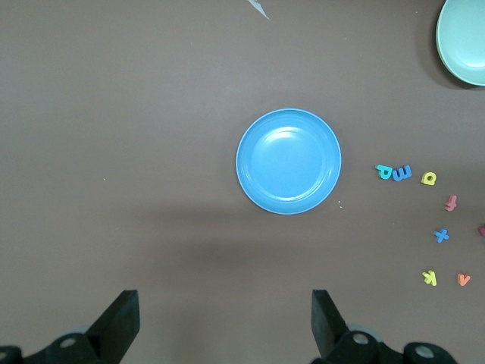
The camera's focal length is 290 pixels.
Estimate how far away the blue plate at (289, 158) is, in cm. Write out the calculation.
Physical size: about 19.7 cm
Edge pixels: (251, 199), (326, 124)
Size in the image = sqrt((326 - 251)^2 + (199 - 124)^2) = 106 px
Distance from the camera = focal length * physical size / size in the image = 290 * 19.7 / 106 = 53.9 cm
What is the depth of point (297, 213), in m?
0.56
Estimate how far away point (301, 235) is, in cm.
59.6
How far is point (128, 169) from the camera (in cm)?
56.1
